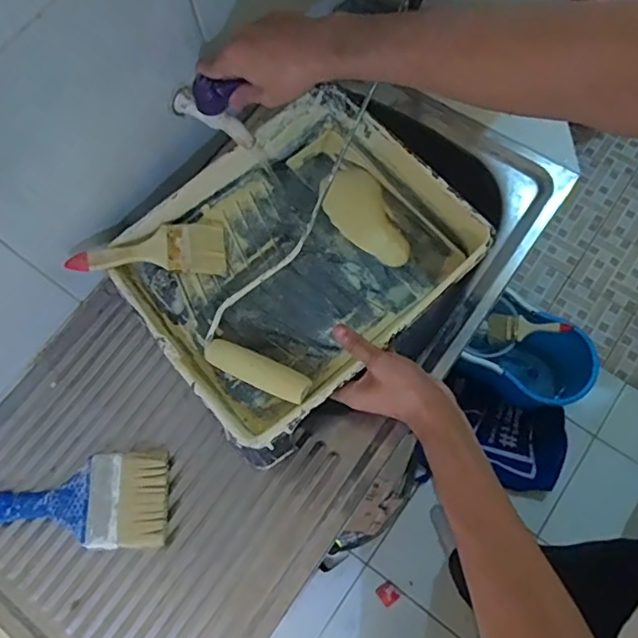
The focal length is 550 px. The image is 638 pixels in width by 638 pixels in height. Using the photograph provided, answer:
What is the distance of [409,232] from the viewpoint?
64.8 cm

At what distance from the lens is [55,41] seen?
464 mm

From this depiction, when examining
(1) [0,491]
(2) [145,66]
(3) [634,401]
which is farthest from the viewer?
(3) [634,401]

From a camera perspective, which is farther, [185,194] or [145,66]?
[185,194]

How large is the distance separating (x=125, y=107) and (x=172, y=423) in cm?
34.3

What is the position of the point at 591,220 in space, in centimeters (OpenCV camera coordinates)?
(80.0, -28.8, 163.1)

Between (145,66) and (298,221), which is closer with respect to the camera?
(145,66)

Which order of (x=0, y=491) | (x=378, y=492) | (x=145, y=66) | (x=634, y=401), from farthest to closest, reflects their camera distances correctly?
1. (x=634, y=401)
2. (x=378, y=492)
3. (x=0, y=491)
4. (x=145, y=66)

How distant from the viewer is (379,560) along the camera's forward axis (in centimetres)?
133.5

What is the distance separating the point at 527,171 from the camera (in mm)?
696

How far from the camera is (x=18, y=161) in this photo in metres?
0.49

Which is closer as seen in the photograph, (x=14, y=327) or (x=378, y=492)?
(x=14, y=327)

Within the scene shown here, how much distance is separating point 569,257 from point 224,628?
1.43m

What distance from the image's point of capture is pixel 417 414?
497 mm

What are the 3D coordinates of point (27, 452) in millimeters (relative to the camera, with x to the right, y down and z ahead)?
(-332, 152, 631)

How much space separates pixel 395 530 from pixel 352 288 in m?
0.94

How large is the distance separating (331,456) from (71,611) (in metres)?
0.31

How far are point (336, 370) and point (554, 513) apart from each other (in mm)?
1034

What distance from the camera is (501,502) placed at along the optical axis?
44.7 cm

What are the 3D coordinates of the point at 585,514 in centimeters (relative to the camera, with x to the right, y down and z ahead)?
(64.4, 47.3, 134.0)

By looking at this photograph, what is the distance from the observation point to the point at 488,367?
1284 mm

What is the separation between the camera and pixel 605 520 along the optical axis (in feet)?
4.36

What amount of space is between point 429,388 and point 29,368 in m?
0.47
